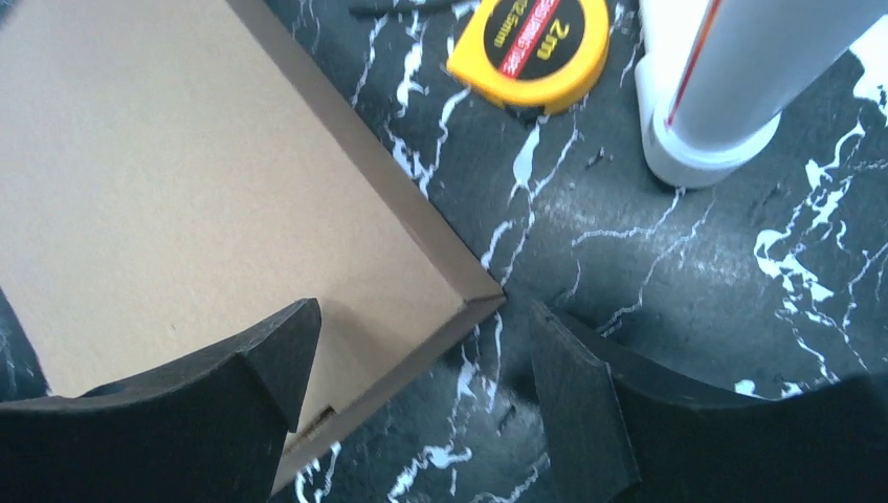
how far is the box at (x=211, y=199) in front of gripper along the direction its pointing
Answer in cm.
5.1 centimeters.
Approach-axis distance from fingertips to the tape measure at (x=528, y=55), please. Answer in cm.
9.3 centimeters or so.
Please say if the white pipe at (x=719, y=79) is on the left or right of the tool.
Should be right.
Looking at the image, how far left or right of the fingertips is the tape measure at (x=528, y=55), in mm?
I'd say 42 millimeters to the right.
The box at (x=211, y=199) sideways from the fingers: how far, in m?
It's 0.084 meters to the left.
